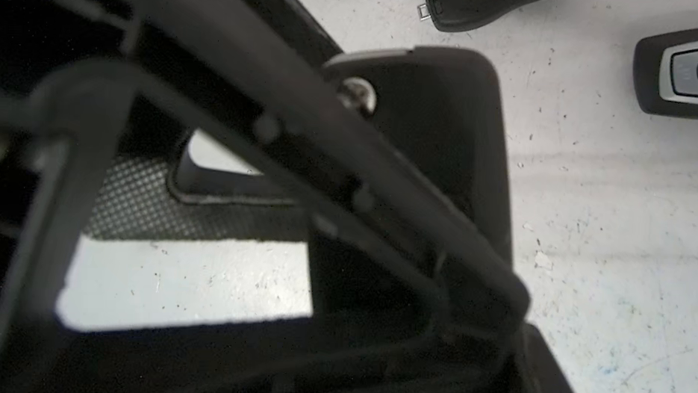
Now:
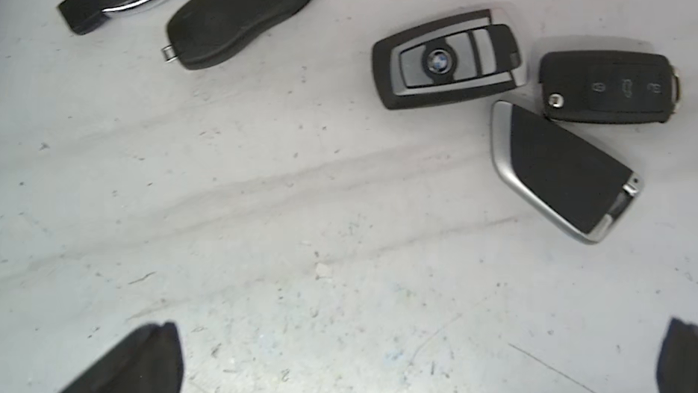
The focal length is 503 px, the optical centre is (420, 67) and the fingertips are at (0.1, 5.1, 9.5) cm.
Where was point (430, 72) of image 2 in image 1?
out of view
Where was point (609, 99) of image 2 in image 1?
out of view
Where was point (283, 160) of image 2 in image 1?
[516, 139]
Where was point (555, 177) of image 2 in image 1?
out of view
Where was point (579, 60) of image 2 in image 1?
out of view
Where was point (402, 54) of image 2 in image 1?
[676, 56]
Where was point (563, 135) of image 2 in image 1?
out of view
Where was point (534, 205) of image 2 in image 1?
out of view
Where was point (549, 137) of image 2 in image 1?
out of view
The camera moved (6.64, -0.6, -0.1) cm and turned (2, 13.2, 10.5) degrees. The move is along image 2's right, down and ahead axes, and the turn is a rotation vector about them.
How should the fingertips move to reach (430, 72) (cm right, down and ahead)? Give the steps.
Match in image 1: out of view, so can't triangulate
Depth ~ 24.3 cm
Right of the camera = (x - centre x) * depth / focal length = (430 - 420) * 24.3 / 503 = 0.5 cm
Down from the camera = (y - centre y) * depth / focal length = (72 - 67) * 24.3 / 503 = 0.2 cm
Offset = (right, down, depth) - fingertips = (0.5, 0.2, 24.3) - (0.1, 5.1, 9.5) = (0.4, -4.9, 14.8) cm
Between the fingers? no
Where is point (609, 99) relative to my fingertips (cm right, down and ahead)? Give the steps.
Match in image 1: out of view, so can't triangulate
Depth ~ 24.1 cm
Right of the camera = (x - centre x) * depth / focal length = (609 - 420) * 24.1 / 503 = 9.1 cm
Down from the camera = (y - centre y) * depth / focal length = (99 - 67) * 24.1 / 503 = 1.5 cm
Offset = (right, down, depth) - fingertips = (9.1, 1.5, 24.1) - (0.1, 5.1, 9.5) = (9.0, -3.6, 14.6) cm
Between the fingers? no
